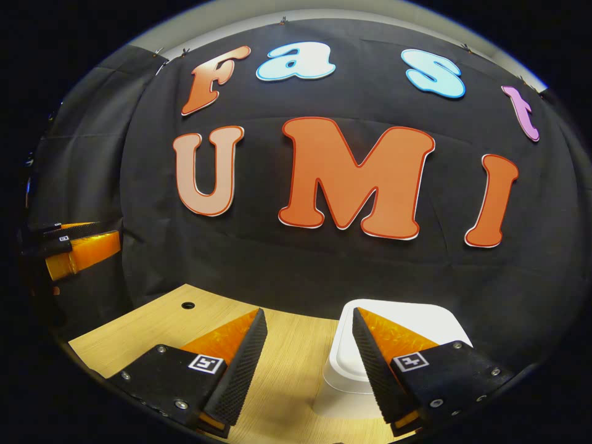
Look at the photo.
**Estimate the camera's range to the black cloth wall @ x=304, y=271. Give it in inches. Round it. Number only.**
22

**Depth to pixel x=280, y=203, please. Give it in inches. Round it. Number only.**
20

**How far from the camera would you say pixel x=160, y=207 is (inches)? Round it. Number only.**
27

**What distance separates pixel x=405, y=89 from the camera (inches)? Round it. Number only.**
12

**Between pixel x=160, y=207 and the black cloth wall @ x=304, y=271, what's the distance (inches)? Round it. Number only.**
26

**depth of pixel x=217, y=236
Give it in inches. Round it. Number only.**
24

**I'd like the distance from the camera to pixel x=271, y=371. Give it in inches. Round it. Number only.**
15

